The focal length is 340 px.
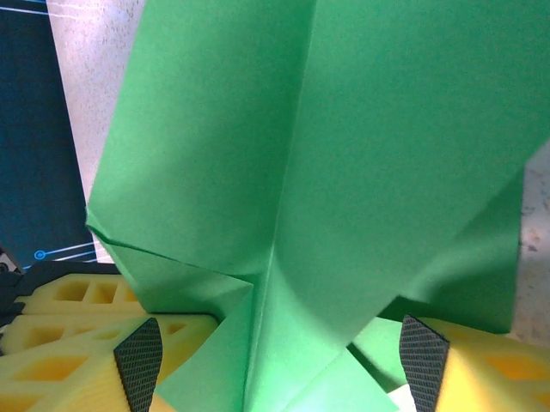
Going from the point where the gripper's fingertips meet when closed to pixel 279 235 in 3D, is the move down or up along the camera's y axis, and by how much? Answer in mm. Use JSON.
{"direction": "up", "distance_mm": 26}

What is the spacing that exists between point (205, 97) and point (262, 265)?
55 mm

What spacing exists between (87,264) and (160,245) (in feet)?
0.168

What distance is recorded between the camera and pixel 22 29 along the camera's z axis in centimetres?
57.3

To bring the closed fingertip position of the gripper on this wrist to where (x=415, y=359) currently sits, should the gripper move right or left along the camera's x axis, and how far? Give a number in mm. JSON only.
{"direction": "right", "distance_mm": 34}

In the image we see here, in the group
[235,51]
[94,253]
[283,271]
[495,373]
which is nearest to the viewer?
[495,373]

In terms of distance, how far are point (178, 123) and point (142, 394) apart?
68 mm

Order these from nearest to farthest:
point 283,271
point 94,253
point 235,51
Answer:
point 235,51 < point 283,271 < point 94,253

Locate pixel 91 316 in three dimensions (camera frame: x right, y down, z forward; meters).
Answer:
(-0.060, 0.035, 0.109)

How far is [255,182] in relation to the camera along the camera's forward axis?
0.321 feet

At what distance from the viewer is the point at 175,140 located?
0.285 ft

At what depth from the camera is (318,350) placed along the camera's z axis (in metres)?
0.098

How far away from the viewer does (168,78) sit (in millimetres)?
80

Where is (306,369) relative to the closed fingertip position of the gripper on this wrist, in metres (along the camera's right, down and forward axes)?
(0.008, 0.015, 0.011)

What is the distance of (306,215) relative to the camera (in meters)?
0.093

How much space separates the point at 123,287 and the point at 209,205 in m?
0.053

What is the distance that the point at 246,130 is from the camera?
0.090 meters

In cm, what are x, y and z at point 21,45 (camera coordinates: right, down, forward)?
(-43.9, -28.3, 57.6)

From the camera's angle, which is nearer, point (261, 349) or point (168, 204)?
point (168, 204)

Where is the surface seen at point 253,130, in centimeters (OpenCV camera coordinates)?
(-0.6, -2.1, 9.1)

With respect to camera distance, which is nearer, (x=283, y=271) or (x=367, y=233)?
(x=367, y=233)

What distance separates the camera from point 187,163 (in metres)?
0.090

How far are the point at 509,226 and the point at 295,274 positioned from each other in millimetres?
56

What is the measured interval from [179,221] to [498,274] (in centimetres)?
8.5

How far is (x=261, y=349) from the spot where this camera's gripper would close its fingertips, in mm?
32

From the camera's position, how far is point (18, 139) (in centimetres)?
59.1
